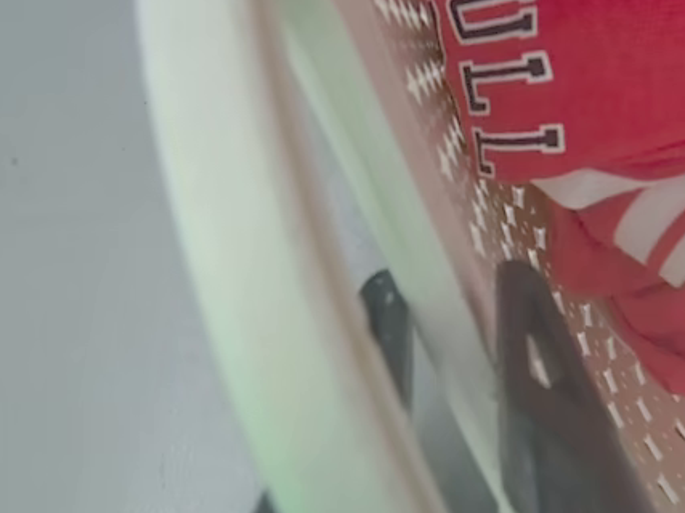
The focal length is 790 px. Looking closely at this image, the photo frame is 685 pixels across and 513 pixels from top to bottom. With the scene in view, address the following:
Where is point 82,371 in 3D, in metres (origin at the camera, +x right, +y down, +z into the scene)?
(-0.136, 0.061, 0.448)

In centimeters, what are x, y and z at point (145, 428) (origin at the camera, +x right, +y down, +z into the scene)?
(-10.2, 9.1, 44.0)

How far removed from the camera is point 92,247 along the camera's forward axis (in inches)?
17.21

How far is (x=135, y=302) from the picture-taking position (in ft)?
1.409

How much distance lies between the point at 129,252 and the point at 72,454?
0.119 metres

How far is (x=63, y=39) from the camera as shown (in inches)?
17.84

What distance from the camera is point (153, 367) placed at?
0.432 meters

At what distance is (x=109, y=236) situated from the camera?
0.433m

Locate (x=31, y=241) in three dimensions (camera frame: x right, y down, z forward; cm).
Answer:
(-16.3, -0.8, 45.0)

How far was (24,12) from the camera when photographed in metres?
0.457

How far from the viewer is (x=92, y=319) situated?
1.449 feet

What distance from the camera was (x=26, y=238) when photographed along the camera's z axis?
0.450 meters

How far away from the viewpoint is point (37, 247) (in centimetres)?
44.9
